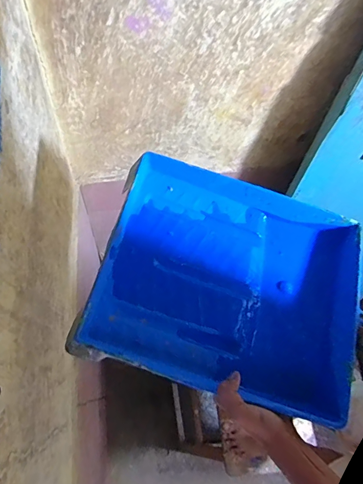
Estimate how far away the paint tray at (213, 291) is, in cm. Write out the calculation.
Endpoints: (104, 252), (357, 322)
Actual size: about 36.1 cm
Apparent size = sqrt((357 - 104)^2 + (322 - 252)^2) = 263 px
Focal length: about 380 px
Depth = focal length * actual size / apparent size = 380 * 36.1 / 263 = 52.2 cm
